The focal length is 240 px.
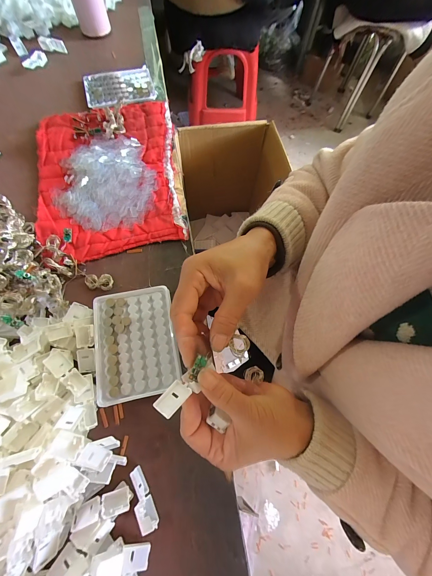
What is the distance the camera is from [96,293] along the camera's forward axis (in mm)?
338

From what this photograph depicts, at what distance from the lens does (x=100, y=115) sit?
439mm

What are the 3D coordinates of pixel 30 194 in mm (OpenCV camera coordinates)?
(-295, -149, 385)

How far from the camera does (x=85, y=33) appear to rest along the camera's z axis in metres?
0.56

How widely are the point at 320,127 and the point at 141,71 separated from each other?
1403mm

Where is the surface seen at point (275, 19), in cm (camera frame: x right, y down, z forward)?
(39.6, -177.8, 159.9)

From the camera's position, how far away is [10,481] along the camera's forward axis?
8.55 inches

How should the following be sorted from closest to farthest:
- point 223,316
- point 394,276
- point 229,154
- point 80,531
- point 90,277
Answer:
point 394,276 → point 223,316 → point 80,531 → point 90,277 → point 229,154

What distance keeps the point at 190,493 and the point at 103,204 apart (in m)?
0.40

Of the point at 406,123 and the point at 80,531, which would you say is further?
the point at 80,531

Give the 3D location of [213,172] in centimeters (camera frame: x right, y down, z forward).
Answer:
(-0.8, -44.6, 93.5)

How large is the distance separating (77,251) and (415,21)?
5.317ft

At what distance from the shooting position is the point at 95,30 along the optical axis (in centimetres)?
55.3

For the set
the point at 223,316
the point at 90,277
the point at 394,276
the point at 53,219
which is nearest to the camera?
the point at 394,276

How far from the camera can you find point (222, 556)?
0.25 metres

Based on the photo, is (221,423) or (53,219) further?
(53,219)

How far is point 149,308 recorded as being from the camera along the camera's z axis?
12.26 inches

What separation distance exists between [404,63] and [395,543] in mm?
1968

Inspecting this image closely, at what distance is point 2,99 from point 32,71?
0.09 m

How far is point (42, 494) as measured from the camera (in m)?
0.21

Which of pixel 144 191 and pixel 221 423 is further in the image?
pixel 144 191

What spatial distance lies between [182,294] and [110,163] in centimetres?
32.0

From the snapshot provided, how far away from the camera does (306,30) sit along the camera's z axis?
1.55m
